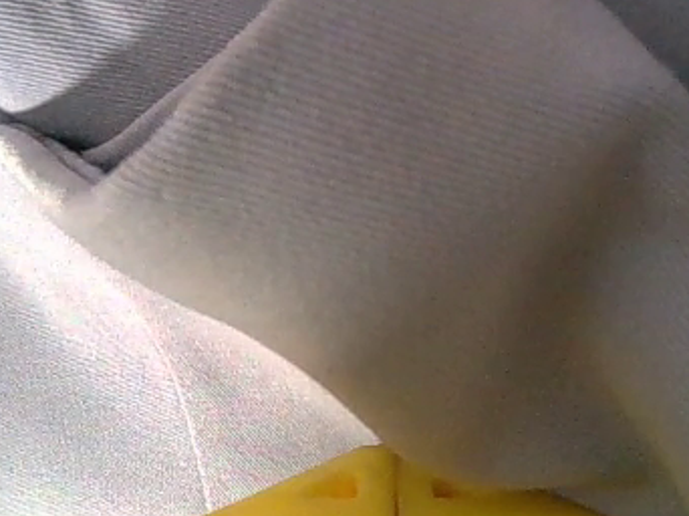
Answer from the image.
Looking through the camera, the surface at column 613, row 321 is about 64 millimetres away.
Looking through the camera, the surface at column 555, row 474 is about 73 millimetres away.
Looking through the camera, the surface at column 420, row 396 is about 71 millimetres away.
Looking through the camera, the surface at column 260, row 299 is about 68 millimetres away.
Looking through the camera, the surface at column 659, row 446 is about 65 millimetres away.
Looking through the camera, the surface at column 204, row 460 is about 110 millimetres away.
